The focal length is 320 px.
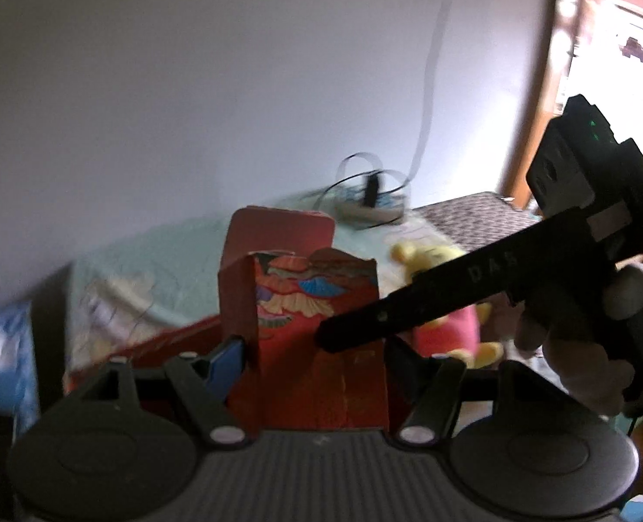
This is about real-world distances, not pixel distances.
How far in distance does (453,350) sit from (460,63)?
89.8 centimetres

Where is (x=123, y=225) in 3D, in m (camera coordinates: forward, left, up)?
(0.564, 0.400, 0.072)

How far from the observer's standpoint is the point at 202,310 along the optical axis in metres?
0.474

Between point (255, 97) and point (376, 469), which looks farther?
point (255, 97)

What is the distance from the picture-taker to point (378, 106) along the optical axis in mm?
745

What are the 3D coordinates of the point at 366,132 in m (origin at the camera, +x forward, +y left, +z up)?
(0.777, -0.114, 0.329)

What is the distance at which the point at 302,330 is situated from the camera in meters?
0.135

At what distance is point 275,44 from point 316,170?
1.065 ft

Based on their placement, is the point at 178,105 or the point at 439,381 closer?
the point at 439,381

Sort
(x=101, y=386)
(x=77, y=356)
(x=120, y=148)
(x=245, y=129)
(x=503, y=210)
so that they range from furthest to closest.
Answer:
(x=503, y=210)
(x=245, y=129)
(x=120, y=148)
(x=77, y=356)
(x=101, y=386)

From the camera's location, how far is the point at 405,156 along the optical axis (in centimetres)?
90.0

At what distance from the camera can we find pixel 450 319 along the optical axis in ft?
1.133

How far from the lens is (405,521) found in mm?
37

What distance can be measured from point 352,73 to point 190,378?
0.744 metres

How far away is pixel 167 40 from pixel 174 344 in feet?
1.641

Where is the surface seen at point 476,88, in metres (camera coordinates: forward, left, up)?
(0.890, -0.524, 0.586)

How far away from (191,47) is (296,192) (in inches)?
16.61

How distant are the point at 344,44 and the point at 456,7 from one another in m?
0.426

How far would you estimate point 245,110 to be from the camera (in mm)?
582

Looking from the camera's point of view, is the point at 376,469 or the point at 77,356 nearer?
the point at 376,469

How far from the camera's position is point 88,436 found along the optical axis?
49 mm

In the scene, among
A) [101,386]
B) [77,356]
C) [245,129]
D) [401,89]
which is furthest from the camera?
[401,89]

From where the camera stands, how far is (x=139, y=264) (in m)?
0.540
